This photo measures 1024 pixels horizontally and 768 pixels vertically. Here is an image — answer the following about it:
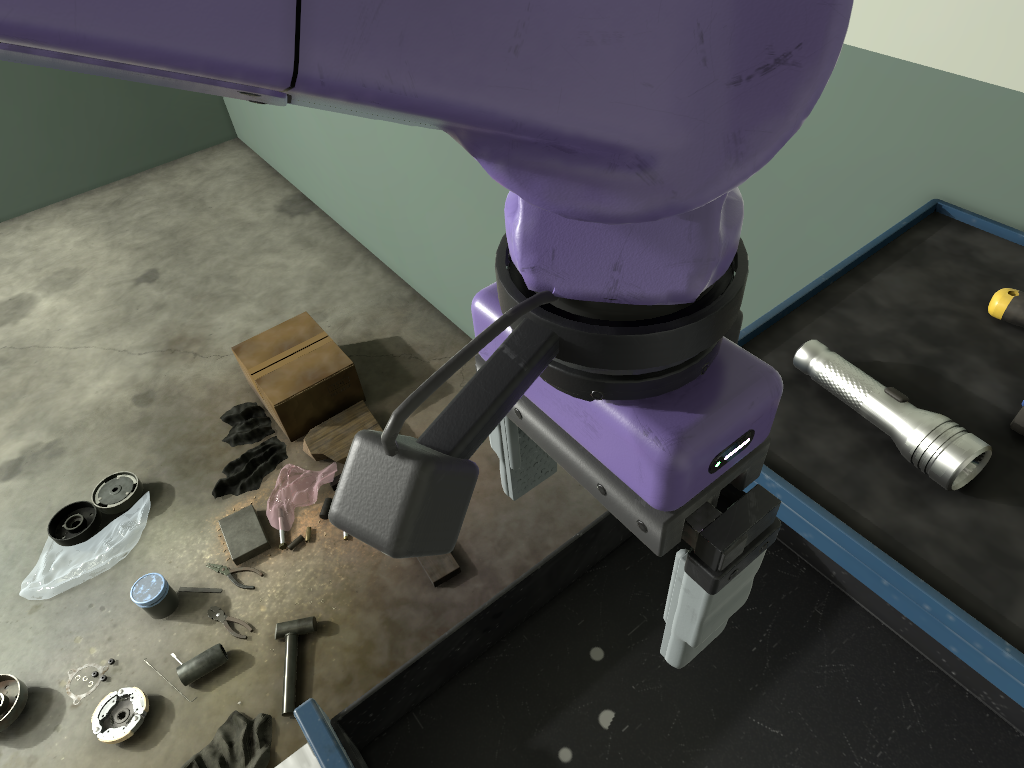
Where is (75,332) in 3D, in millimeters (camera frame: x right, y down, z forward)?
(-1477, -174, 2286)

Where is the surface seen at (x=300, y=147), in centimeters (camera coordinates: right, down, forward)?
(-80.0, -89.5, 255.8)

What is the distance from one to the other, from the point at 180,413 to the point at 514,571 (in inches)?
44.23

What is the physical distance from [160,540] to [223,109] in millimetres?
2263

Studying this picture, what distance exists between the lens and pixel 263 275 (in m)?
2.438

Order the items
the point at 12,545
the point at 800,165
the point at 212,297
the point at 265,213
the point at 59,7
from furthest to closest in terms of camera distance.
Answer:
the point at 265,213
the point at 212,297
the point at 12,545
the point at 800,165
the point at 59,7

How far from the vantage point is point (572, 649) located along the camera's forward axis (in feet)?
1.897

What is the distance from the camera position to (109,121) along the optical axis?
9.467 ft

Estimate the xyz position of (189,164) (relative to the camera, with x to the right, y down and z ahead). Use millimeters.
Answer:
(-1473, -1003, 3087)

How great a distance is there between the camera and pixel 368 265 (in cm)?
243.5

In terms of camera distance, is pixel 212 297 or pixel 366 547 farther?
pixel 212 297

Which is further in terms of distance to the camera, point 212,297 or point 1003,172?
point 212,297

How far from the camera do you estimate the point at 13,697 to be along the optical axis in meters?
1.403

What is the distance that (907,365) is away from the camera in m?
0.612

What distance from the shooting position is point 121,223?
2765 mm

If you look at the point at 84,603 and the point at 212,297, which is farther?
the point at 212,297

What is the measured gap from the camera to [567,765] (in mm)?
517

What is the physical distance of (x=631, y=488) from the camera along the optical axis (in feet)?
0.651

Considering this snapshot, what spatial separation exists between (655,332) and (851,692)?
1.678ft

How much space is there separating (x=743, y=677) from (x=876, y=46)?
0.681 m

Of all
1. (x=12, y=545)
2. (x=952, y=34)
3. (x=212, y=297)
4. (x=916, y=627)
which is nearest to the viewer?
(x=916, y=627)

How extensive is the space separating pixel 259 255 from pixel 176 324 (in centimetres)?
42.1

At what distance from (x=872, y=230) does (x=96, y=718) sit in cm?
163.4
